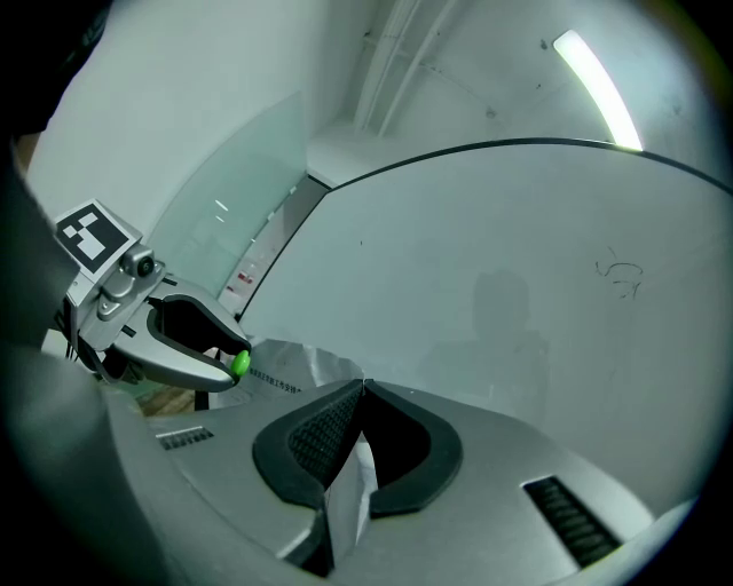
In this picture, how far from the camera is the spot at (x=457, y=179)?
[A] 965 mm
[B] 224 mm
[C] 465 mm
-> B
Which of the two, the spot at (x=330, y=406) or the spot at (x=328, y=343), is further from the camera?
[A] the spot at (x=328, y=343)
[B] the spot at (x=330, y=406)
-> A
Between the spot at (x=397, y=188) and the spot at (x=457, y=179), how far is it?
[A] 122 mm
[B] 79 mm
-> A
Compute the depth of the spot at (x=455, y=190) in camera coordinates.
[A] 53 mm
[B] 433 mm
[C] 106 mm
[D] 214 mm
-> D
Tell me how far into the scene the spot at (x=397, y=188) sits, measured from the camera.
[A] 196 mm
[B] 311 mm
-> B
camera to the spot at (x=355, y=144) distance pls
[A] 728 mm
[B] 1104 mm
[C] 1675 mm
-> C
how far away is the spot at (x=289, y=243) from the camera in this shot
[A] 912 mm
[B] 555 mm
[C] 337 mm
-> B
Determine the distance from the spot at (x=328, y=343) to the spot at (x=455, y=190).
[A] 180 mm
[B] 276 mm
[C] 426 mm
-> B
